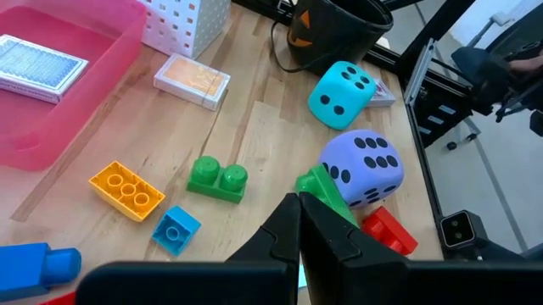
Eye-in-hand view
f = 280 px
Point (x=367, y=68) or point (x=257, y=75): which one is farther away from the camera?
point (x=367, y=68)
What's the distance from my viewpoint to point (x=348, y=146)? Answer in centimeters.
33.6 cm
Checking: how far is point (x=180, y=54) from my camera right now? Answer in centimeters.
41.6 cm
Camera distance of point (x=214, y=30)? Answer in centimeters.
47.1 cm
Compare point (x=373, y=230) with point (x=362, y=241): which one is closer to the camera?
point (x=362, y=241)
